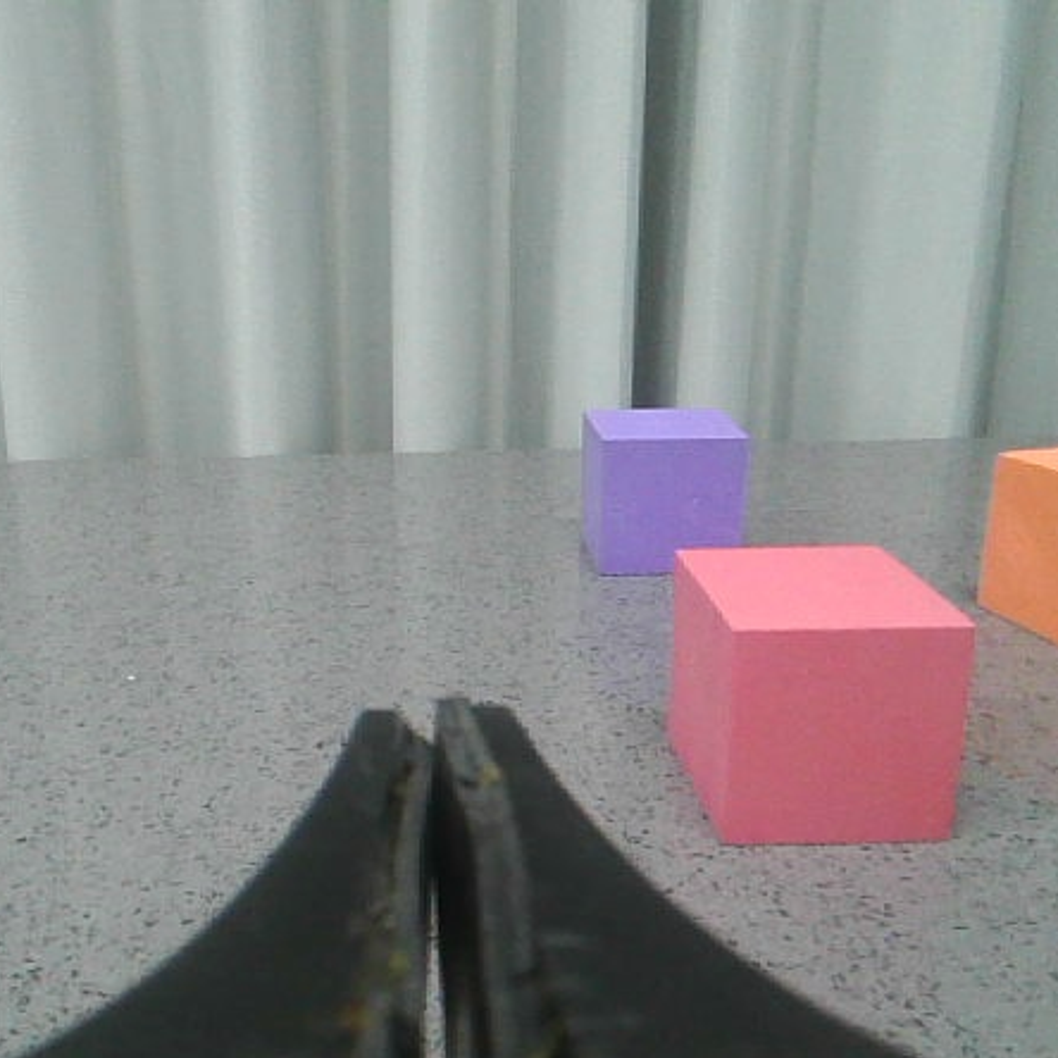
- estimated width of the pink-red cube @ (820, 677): 3.1 inches
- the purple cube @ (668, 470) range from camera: 19.1 inches
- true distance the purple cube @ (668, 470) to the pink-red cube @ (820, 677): 8.1 inches
